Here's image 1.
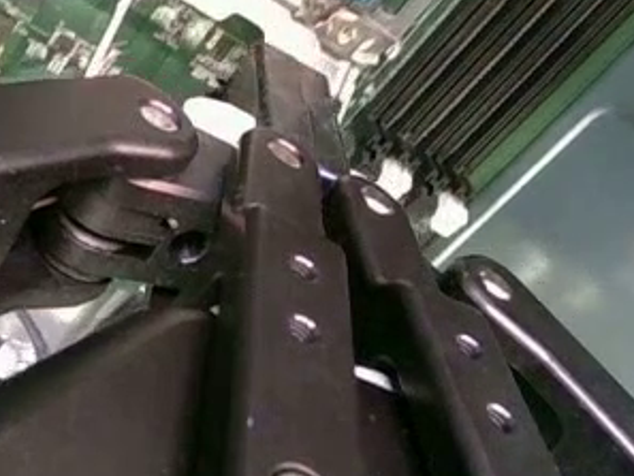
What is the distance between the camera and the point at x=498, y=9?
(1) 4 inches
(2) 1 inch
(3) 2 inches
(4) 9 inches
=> 4
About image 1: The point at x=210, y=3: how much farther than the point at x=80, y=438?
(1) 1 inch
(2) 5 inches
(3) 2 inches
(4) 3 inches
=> 2
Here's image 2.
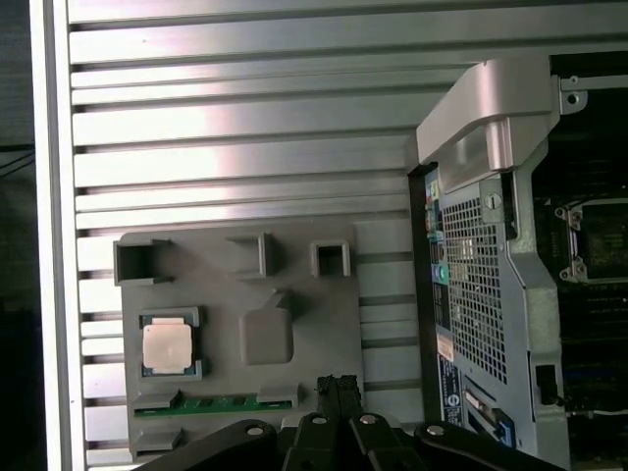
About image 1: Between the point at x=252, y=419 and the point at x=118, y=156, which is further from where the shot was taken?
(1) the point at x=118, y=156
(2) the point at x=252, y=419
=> 1
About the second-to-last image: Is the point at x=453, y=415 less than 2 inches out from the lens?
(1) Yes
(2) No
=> 2
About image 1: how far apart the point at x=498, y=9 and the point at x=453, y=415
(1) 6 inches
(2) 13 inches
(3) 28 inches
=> 1
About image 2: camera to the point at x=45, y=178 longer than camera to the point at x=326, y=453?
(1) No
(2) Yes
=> 2
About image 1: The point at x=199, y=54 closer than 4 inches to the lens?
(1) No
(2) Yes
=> 1
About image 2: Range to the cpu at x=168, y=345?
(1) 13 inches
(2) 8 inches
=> 1
